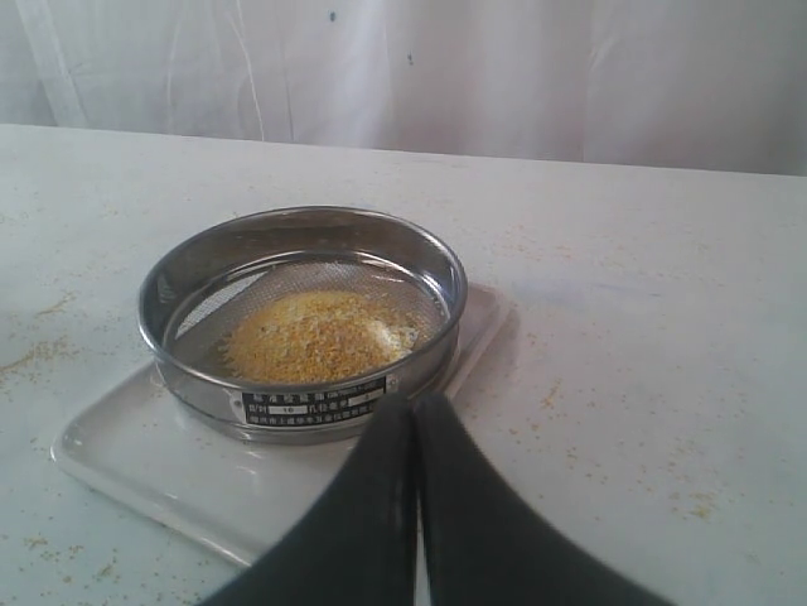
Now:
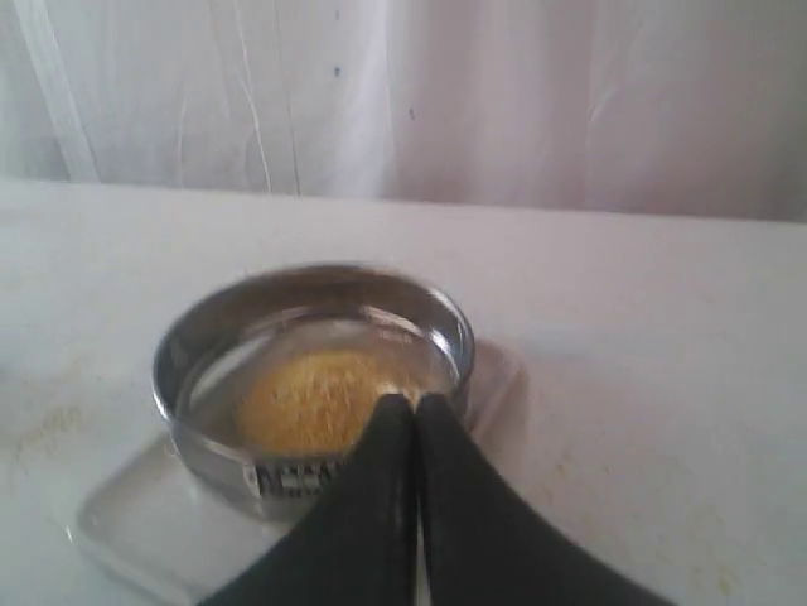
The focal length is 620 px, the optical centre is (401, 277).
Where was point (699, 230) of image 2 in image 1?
[696, 182]
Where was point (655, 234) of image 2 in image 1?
[651, 185]
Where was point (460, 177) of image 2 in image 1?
[457, 126]
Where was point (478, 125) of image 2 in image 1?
[476, 72]
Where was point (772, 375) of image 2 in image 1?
[762, 320]
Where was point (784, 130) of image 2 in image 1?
[787, 83]
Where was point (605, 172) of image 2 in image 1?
[604, 123]
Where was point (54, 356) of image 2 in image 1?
[40, 290]
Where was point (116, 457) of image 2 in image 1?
[101, 386]
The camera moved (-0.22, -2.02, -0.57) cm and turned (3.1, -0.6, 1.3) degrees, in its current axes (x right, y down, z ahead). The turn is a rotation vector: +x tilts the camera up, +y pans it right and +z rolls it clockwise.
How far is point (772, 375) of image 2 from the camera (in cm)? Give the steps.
In image 1: (762, 320)
Lens distortion: small
Corrected for the turn = (762, 320) rotated by (-3.1, 0.6, -1.3) degrees = (774, 346)
Disparity in y = 346 − 375 = -29 px
Pixels from centre = 346 − 277 = 69 px
Depth = (focal length × move down − pixels from centre × move ahead) ÷ disparity = (620 × (-2.02) − 69 × (-0.57)) ÷ (-29) = (-1252.4 − (-39.33)) ÷ (-29) = -1213.07 ÷ (-29) = 41.8 cm
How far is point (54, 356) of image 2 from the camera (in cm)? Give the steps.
In image 1: (40, 290)
Lens distortion: small
Corrected for the turn = (40, 290) rotated by (-3.1, 0.6, -1.3) degrees = (48, 332)
Disparity in y = 332 − 356 = -24 px
Pixels from centre = 332 − 277 = 55 px
Depth = (focal length × move down − pixels from centre × move ahead) ÷ disparity = (620 × (-2.02) − 55 × (-0.57)) ÷ (-24) = (-1252.4 − (-31.35)) ÷ (-24) = -1221.05 ÷ (-24) = 50.9 cm
